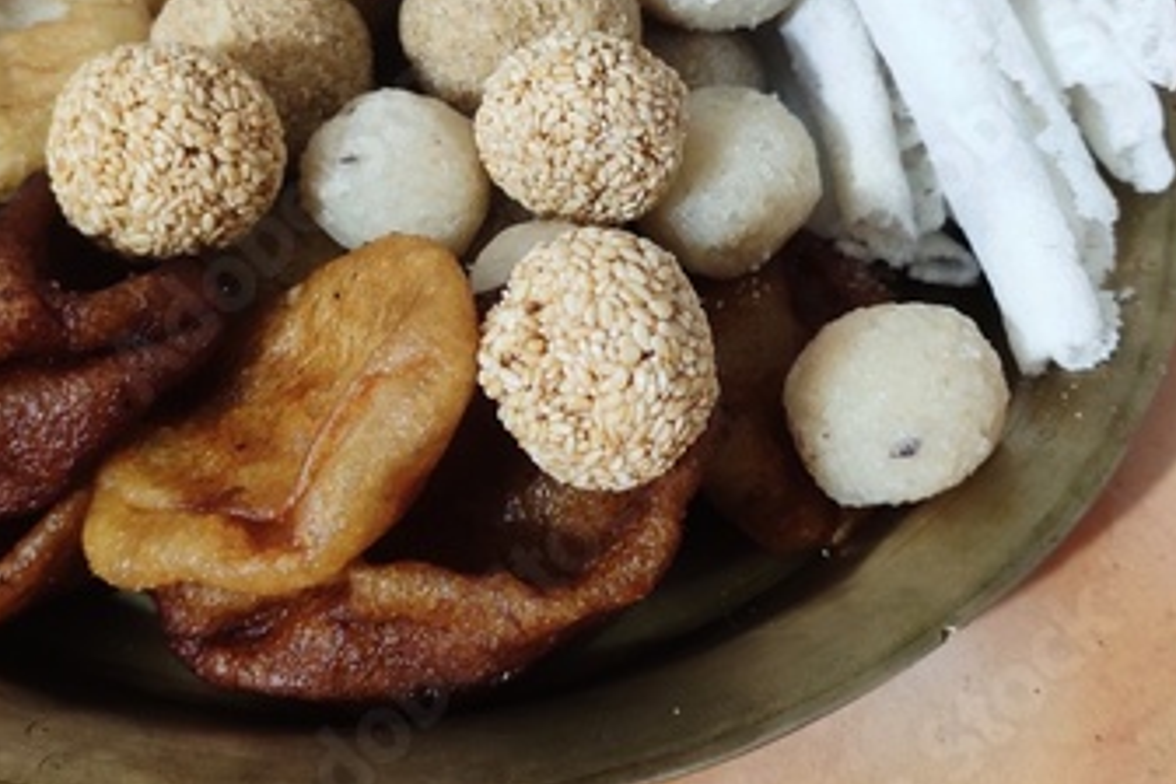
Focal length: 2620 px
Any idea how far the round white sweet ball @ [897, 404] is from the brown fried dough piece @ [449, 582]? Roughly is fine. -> 8 cm
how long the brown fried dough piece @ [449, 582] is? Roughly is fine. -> 9 cm
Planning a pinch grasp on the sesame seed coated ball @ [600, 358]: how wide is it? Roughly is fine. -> 4 cm
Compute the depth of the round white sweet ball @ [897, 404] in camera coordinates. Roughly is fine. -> 43 cm
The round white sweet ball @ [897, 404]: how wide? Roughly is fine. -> 4 cm
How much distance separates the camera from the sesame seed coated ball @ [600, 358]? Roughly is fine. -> 40 cm
